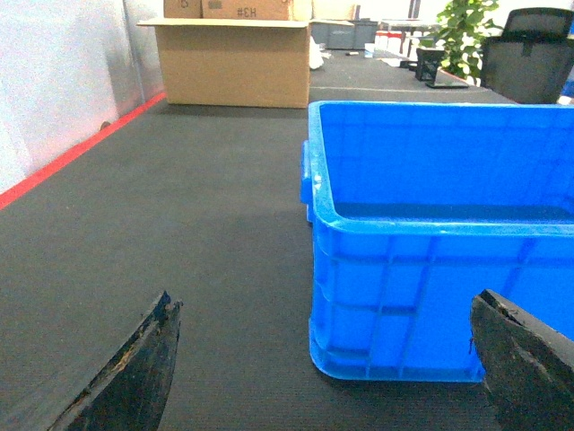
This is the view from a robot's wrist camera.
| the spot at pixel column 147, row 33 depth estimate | 1214 mm |
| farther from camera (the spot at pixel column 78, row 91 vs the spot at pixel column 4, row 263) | the spot at pixel column 78, row 91 |
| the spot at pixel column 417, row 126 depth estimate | 514 mm |
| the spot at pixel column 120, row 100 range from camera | 1053 mm |
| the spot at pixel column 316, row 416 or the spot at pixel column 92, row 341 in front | the spot at pixel column 316, row 416 |
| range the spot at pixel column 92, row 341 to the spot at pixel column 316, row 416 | 231 mm |
